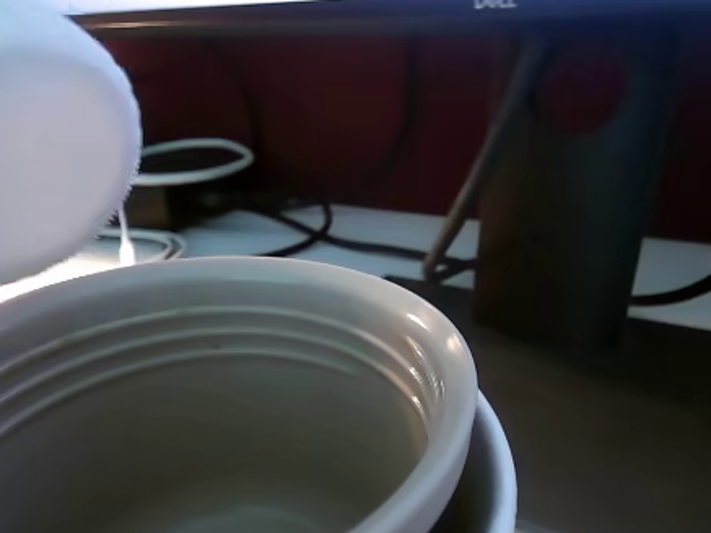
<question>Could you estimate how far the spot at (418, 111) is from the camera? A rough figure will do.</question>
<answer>0.47 m</answer>
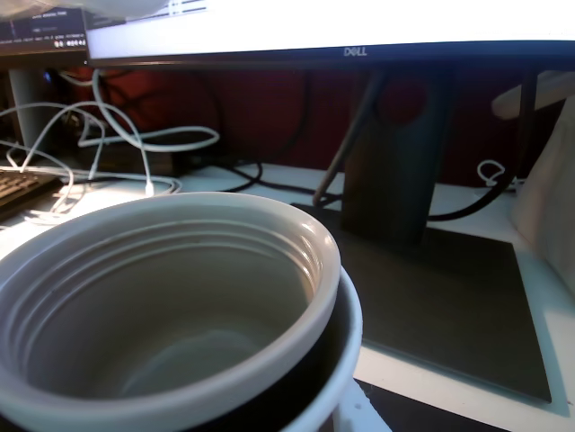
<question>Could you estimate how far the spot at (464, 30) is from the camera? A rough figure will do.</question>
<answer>0.14 m</answer>
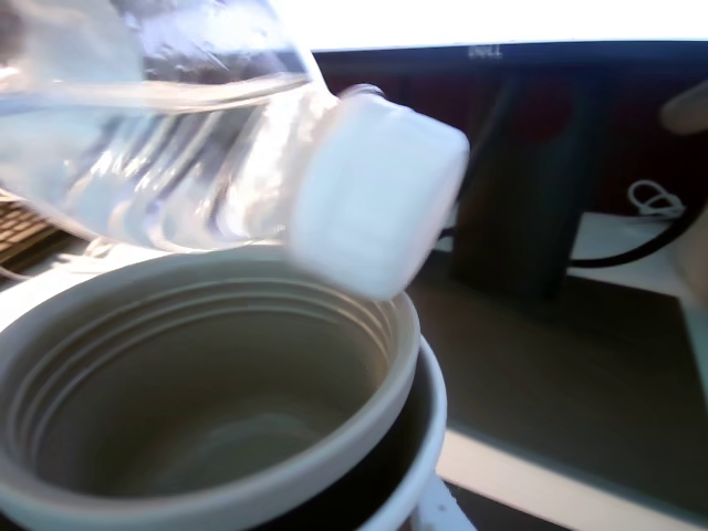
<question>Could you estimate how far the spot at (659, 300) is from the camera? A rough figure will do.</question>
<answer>0.24 m</answer>
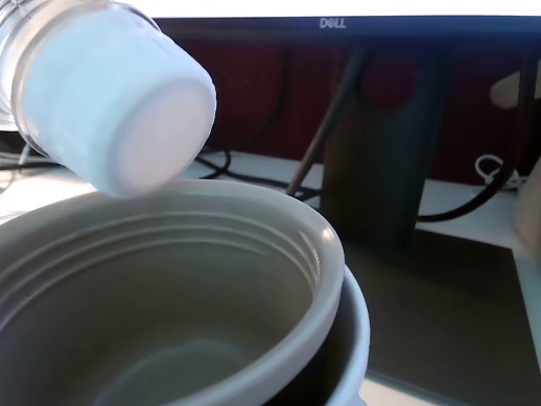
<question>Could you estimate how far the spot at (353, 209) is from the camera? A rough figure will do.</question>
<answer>0.26 m</answer>
